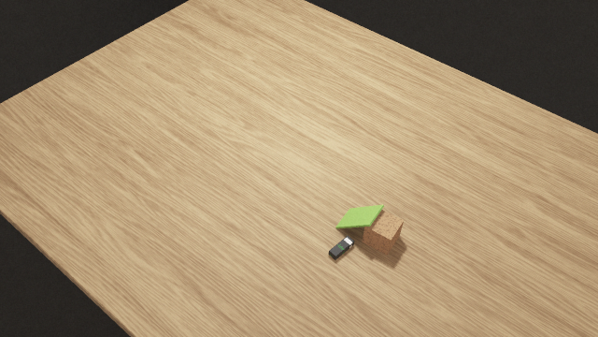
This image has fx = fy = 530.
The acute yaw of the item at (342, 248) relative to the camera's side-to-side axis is 43 degrees.
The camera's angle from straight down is 42 degrees.
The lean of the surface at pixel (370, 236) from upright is 0 degrees.
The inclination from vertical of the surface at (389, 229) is 89 degrees.
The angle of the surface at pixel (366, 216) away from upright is 48 degrees.
